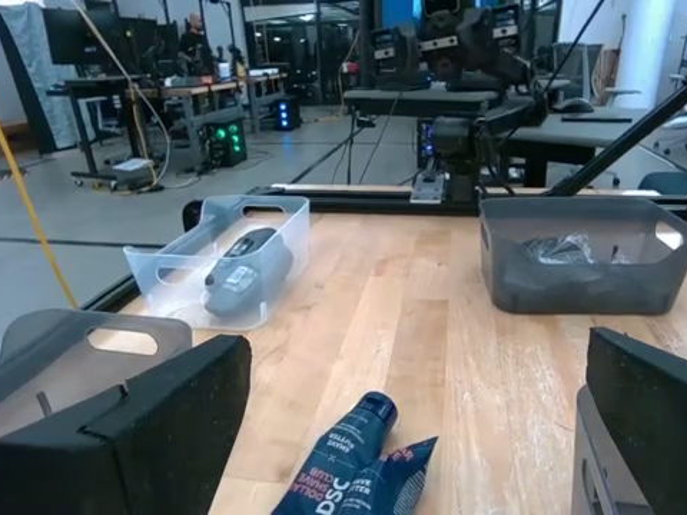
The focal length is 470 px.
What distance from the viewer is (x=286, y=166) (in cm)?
371.2

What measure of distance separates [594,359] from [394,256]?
512 millimetres

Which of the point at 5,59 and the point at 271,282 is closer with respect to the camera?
the point at 271,282

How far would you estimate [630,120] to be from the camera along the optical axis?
1067mm

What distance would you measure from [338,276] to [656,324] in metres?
0.339

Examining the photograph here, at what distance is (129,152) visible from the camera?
4016 mm

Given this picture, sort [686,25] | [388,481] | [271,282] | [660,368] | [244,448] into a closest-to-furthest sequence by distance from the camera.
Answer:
[660,368] < [388,481] < [244,448] < [271,282] < [686,25]

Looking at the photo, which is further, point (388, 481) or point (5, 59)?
point (5, 59)

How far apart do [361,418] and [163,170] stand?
385.8 cm

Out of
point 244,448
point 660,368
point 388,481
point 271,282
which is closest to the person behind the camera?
point 660,368

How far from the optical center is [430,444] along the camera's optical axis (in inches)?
10.68

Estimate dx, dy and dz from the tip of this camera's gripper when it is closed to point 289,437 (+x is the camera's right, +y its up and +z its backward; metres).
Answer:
(-0.055, -0.107, -0.219)

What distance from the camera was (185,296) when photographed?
1.510ft

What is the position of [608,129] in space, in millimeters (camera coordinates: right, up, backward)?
(602, 290, -1009)

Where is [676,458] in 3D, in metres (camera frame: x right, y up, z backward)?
(0.056, -0.034, -0.074)

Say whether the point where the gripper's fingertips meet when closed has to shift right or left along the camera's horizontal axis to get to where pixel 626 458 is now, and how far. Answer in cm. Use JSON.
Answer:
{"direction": "right", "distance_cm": 3.9}

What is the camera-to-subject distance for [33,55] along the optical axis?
4221 millimetres

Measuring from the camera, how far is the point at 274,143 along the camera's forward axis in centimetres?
459.5

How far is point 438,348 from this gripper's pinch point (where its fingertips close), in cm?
31.9

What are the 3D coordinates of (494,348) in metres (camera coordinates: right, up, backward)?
(0.136, -0.082, -0.406)

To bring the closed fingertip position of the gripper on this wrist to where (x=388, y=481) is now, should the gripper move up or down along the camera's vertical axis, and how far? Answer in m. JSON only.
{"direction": "down", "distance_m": 0.104}

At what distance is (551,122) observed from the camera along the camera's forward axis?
1.139 metres

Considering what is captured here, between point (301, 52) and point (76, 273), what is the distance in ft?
10.145

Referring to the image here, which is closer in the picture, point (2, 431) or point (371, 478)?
point (371, 478)

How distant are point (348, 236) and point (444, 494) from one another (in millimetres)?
452

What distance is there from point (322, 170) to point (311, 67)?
1.665 metres

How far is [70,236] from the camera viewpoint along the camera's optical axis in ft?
9.553
